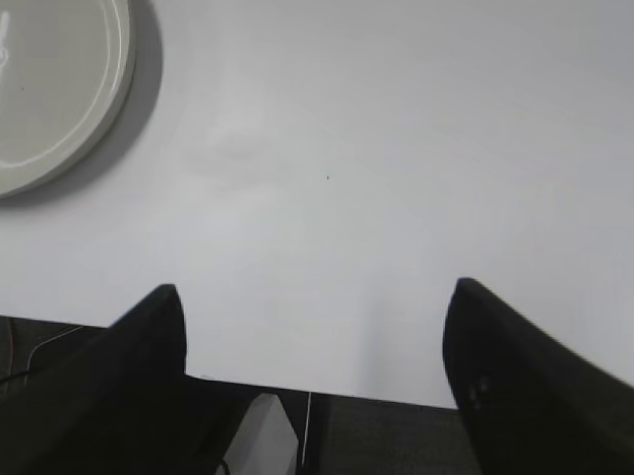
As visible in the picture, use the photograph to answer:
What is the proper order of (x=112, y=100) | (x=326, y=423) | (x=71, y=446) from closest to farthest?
(x=71, y=446) → (x=112, y=100) → (x=326, y=423)

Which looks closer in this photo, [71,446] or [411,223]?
[71,446]

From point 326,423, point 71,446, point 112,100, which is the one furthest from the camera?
point 326,423

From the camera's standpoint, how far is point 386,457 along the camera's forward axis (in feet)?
3.440

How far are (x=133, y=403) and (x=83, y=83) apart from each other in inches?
10.42

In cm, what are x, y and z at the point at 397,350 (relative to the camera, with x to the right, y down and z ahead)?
(4.6, 6.5, 28.7)

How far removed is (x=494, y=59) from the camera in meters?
0.304

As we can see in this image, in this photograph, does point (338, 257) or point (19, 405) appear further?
point (338, 257)

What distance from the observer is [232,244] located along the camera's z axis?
0.299 meters

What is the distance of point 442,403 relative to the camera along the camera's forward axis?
10.98 inches

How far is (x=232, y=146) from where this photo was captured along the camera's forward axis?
0.306 m

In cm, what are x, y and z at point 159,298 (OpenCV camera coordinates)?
(-3.4, 1.3, 11.0)

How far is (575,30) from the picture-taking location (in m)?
0.302

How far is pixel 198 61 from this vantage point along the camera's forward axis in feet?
1.030

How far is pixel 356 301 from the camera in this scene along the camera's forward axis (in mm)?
291

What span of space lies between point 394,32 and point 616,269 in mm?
191

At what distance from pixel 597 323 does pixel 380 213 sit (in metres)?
0.134

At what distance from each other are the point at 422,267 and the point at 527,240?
0.062m

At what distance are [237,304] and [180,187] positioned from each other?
3.14 inches

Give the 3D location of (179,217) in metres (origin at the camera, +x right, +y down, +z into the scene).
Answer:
(-0.083, -0.012, 0.301)

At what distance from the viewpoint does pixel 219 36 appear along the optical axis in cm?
31.6

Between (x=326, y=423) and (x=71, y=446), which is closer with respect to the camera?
(x=71, y=446)

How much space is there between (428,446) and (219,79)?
37.36 inches
